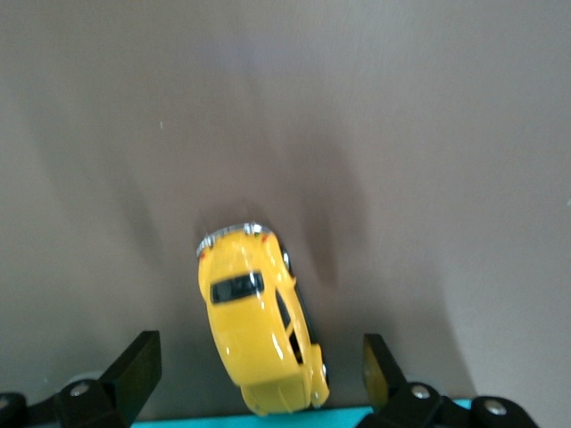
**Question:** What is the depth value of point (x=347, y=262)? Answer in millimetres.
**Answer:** approx. 177 mm

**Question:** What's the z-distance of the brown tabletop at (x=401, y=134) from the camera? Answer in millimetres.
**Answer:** approx. 160 mm

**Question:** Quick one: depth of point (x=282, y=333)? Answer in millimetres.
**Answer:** approx. 154 mm

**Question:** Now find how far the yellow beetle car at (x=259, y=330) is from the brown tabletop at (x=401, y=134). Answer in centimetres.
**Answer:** approx. 11.0 cm

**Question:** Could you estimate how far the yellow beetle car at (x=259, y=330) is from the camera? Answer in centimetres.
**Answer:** approx. 15.1 cm

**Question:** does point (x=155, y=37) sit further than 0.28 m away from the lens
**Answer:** no

